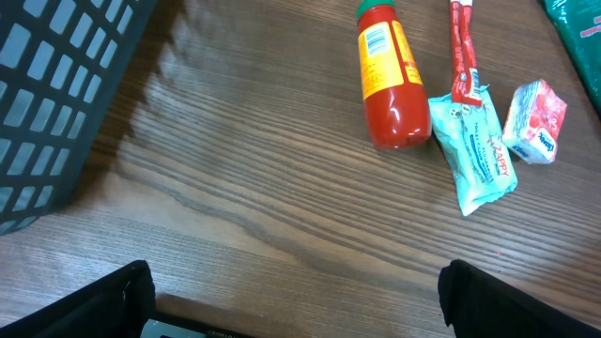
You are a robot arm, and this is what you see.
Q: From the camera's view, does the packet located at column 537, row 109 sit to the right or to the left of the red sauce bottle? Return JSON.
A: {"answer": "right"}
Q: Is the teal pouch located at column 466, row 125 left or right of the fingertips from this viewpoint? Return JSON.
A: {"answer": "right"}
